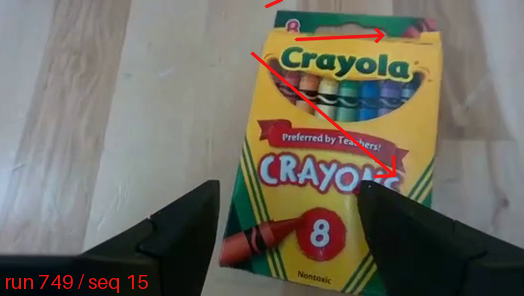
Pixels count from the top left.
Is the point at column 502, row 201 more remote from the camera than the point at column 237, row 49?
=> Nope.
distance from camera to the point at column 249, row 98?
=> 138 millimeters.
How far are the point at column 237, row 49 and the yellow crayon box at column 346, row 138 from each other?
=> 67 millimeters.
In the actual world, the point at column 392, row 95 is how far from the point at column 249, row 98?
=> 59 millimeters.
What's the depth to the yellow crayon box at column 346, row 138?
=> 114 millimeters.
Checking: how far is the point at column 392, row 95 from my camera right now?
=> 116 millimeters.
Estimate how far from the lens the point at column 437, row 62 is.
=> 118 millimeters.
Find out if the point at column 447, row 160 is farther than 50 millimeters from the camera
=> Yep.
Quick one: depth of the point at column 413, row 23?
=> 132 millimeters.
